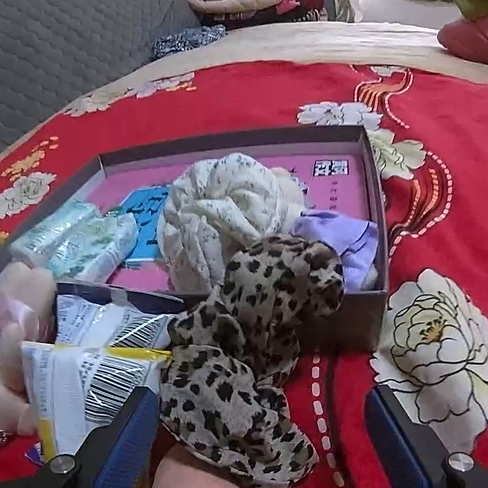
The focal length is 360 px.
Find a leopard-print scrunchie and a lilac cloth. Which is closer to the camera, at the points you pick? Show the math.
Leopard-print scrunchie: pixel (237, 346), depth ≈ 13.1 cm
Lilac cloth: pixel (353, 239), depth ≈ 17.2 cm
Comparison: 13.1 < 17.2
Answer: leopard-print scrunchie
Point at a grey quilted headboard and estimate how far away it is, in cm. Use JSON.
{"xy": [5, 68], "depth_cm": 56.6}
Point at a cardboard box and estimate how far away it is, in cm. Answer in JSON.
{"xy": [353, 327], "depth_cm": 16.7}
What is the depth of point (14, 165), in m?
0.469
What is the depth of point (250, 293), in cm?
12.4
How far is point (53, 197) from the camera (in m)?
0.316
